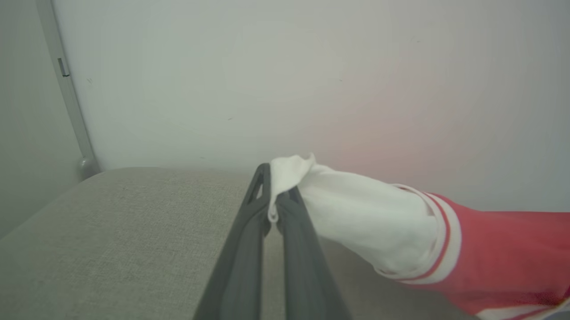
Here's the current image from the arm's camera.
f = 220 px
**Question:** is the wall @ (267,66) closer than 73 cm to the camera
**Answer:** yes

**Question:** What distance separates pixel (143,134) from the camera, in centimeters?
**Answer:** 51.3

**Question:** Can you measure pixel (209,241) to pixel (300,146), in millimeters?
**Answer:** 289

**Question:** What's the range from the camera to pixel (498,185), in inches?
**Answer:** 19.2

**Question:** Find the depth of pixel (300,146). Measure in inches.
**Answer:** 19.1

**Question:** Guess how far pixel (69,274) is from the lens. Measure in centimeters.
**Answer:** 19.7

